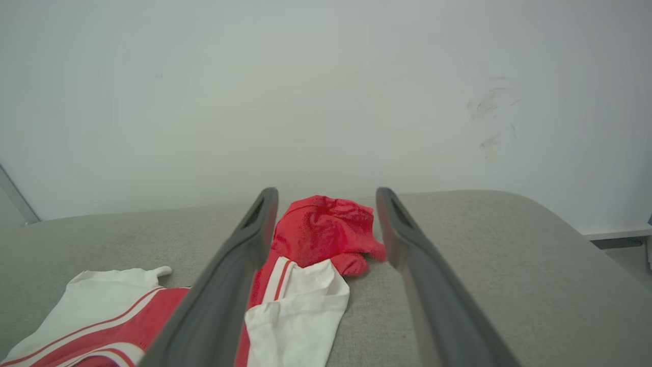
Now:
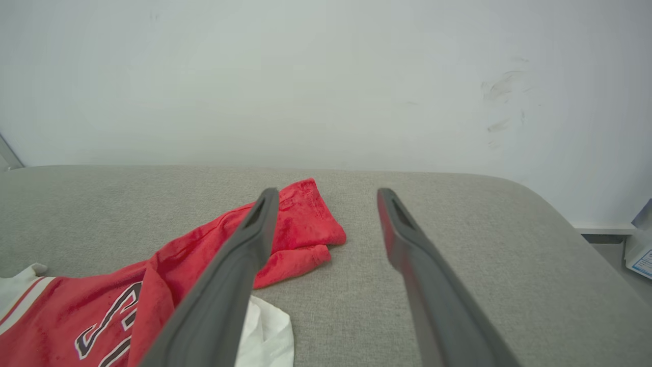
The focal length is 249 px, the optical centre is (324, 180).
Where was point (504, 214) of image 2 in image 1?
[504, 226]
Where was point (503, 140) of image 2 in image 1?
[497, 154]
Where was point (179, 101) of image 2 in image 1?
[185, 147]
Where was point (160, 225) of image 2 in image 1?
[170, 265]
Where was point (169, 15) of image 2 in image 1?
[173, 72]
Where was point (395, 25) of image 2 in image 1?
[377, 60]
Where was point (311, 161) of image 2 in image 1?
[313, 192]
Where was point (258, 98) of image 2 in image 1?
[258, 137]
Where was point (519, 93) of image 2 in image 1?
[505, 108]
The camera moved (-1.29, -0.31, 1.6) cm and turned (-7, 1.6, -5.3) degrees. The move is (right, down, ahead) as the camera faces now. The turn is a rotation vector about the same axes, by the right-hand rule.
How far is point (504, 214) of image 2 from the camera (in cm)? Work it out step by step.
Match in image 1: (504, 226)
Lens distortion: small
Corrected for the turn = (504, 226) rotated by (7, -1.6, 5.3) degrees = (487, 210)
Parallax in x = 487 - 504 = -17 px
Pixels from centre = 487 - 324 = 163 px
Depth = (focal length · move right - pixels from centre · move ahead) / parallax = (249 · (-1.29) - 163 · 1.6) / (-17) = (-321.21 - 260.8) / (-17) = -582.01 / (-17) = 34.2 cm
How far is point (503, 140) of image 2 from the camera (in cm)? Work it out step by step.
Match in image 1: (497, 154)
Lens distortion: small
Corrected for the turn = (497, 154) rotated by (7, -1.6, 5.3) degrees = (493, 139)
Parallax in x = 493 - 503 = -10 px
Pixels from centre = 493 - 324 = 169 px
Depth = (focal length · move right - pixels from centre · move ahead) / parallax = (249 · (-1.29) - 169 · 1.6) / (-10) = (-321.21 - 270.4) / (-10) = -591.61 / (-10) = 59.2 cm
